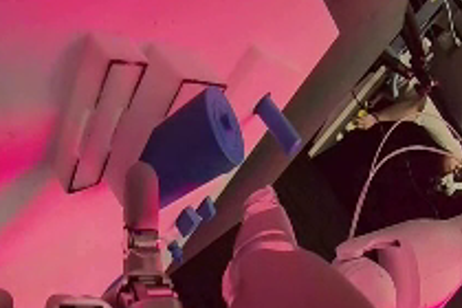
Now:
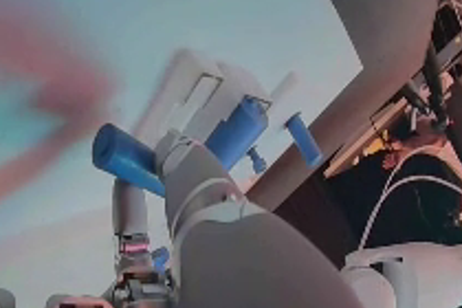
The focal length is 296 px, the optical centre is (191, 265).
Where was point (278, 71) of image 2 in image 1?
[234, 48]
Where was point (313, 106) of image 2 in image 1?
[285, 84]
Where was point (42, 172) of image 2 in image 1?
out of view
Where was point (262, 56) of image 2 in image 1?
[208, 27]
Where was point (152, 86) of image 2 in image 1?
[54, 92]
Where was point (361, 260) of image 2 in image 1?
[354, 250]
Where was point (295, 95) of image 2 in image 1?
[260, 74]
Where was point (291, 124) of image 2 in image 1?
[261, 108]
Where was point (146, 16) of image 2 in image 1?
out of view
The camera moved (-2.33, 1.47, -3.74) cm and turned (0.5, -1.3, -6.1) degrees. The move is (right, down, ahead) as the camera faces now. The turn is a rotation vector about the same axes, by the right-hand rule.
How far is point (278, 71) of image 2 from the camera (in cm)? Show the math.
Same point in image 1: (234, 48)
Lens distortion: too large to triangulate
Depth by eye ≈ 18.9 cm
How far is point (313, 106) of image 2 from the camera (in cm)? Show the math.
Same point in image 1: (285, 84)
Lens distortion: too large to triangulate
Depth by eye ≈ 28.9 cm
